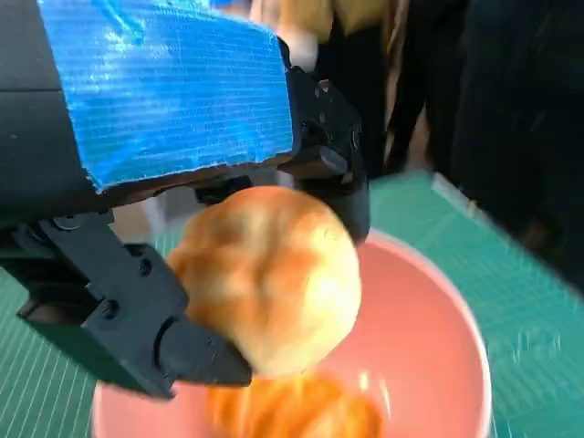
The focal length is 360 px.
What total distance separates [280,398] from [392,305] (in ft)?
0.310

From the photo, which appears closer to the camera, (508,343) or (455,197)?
(508,343)

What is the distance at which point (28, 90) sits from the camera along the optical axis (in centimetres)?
4.8

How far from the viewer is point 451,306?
0.203 m

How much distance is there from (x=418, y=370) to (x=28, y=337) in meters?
0.358

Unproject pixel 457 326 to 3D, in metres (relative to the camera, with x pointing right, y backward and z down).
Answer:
(0.093, -0.198, 0.059)

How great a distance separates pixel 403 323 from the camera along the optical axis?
0.768ft

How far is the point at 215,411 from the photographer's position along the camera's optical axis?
0.214 metres

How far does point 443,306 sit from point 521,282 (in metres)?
0.176

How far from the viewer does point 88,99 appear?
5.3cm

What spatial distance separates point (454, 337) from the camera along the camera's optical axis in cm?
19.9

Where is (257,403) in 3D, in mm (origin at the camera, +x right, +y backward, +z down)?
(-19, -203, 104)

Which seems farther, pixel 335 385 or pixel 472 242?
pixel 472 242

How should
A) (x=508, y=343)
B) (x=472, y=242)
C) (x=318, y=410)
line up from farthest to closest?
(x=472, y=242) → (x=508, y=343) → (x=318, y=410)

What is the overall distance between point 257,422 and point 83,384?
18.5 cm

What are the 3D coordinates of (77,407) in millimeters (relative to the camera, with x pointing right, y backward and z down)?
(-168, -278, 146)

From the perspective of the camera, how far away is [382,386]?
0.784ft

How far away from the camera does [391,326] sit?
0.795 feet

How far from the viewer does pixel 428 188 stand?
0.489 meters

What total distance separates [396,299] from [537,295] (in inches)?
6.71

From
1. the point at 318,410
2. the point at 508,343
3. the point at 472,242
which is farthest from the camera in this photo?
the point at 472,242

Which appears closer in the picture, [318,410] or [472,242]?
[318,410]

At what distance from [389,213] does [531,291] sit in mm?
176
